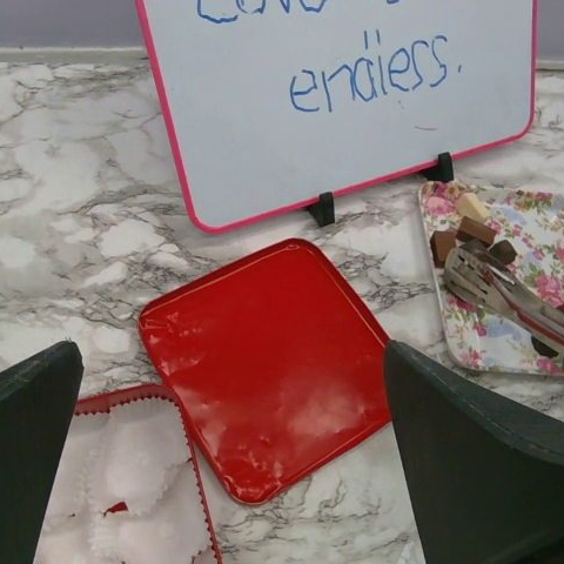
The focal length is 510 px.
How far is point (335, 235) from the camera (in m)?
0.51
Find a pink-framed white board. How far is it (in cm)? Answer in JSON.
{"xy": [321, 93], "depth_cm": 46.3}
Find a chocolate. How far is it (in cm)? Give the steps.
Position in the image: (472, 229)
Edges: (458, 227), (494, 239)
Size in pixels = √((494 - 458)² + (239 - 227)²) = 38 px
True size ≈ 3.8 cm
Depth = focal length · true size / size in pixels = 510 · 3.8 / 38 = 51.0 cm
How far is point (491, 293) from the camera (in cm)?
45.7
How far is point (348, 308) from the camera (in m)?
0.46
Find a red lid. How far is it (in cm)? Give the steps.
Position in the image: (266, 340)
Edges: (224, 267), (330, 459)
Size in pixels = √((330 - 224)² + (459 - 267)²) = 219 px
True size ≈ 18.7 cm
Depth = focal length · true size / size in pixels = 510 · 18.7 / 219 = 43.5 cm
